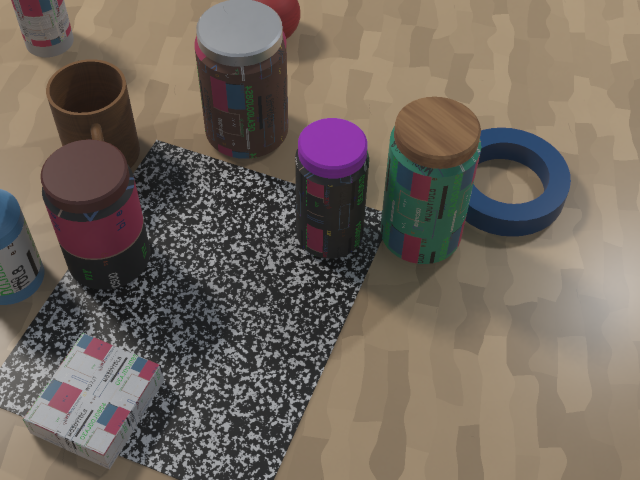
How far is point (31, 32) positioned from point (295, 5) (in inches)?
10.93

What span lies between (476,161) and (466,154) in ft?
0.072

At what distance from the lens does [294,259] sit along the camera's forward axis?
2.784 ft

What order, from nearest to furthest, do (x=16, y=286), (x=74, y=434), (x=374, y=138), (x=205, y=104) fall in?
(x=74, y=434), (x=16, y=286), (x=205, y=104), (x=374, y=138)

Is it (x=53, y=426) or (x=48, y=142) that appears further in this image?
(x=48, y=142)

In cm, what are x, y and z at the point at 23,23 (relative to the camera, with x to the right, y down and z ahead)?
(-30.8, -22.5, 97.1)

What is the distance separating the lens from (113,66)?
0.868 m

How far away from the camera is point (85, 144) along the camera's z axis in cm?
76.3

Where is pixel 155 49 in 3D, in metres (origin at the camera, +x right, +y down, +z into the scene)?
(-0.178, -0.206, 1.013)

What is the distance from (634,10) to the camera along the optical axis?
1.060 meters

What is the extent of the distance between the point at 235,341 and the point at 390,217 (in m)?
0.171

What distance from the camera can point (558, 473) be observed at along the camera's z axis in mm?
732

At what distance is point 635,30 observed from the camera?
1040mm

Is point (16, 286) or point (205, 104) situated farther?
point (205, 104)

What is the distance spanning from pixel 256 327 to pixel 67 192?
0.644ft

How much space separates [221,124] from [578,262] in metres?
0.354

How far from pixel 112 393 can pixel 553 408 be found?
35.6 centimetres

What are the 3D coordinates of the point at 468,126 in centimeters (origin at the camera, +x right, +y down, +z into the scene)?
(11.9, -9.1, 74.9)

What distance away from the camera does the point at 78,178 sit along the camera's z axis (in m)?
0.742

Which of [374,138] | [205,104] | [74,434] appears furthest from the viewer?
[374,138]

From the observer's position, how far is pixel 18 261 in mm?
784

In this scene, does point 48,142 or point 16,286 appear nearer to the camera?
point 16,286

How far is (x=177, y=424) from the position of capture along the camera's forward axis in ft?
2.465
